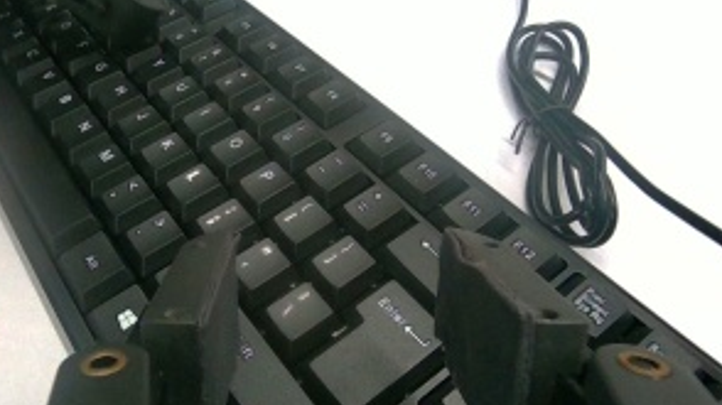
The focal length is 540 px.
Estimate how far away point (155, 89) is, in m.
0.20
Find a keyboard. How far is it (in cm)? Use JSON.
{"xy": [190, 138], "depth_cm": 18.5}
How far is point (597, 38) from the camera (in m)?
0.24
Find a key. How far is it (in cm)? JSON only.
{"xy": [384, 359], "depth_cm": 13.2}
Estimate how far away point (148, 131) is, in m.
0.19
